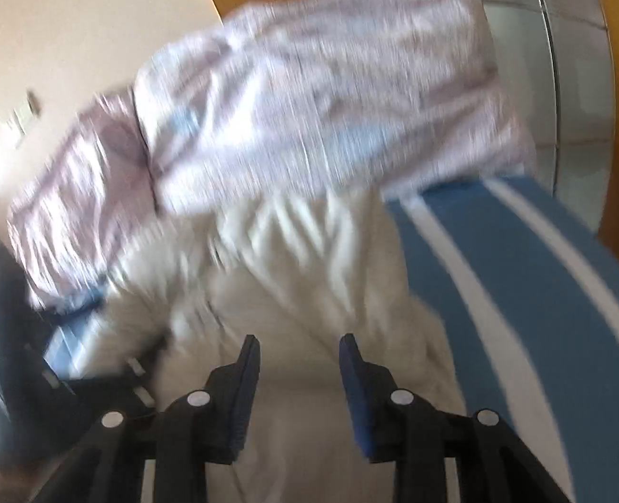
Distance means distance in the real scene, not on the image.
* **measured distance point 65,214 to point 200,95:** 35.7 cm
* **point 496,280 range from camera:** 22.9 cm
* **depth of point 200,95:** 34.7 cm
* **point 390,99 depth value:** 31.5 cm
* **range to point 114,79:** 42.2 cm
